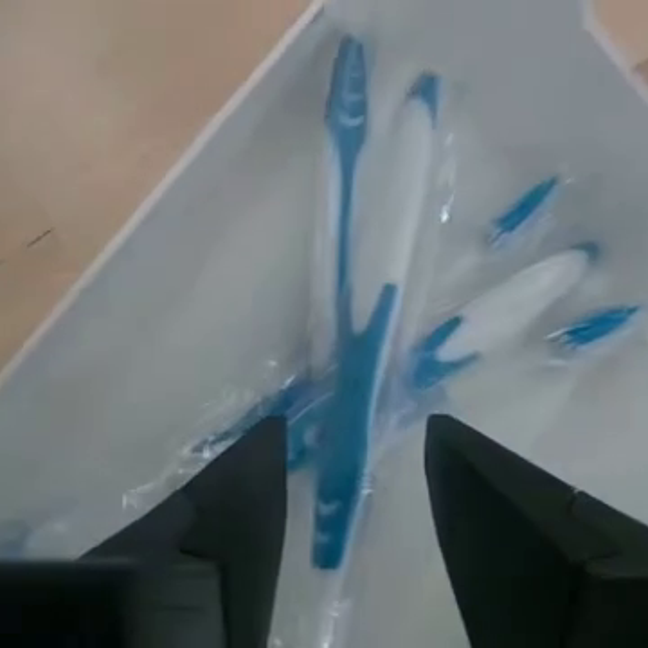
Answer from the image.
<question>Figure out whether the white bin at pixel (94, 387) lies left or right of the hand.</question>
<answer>Left</answer>
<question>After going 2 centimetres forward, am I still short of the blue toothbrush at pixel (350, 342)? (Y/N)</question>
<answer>Y</answer>
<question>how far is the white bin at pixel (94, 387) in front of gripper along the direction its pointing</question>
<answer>Roughly 3.5 centimetres</answer>
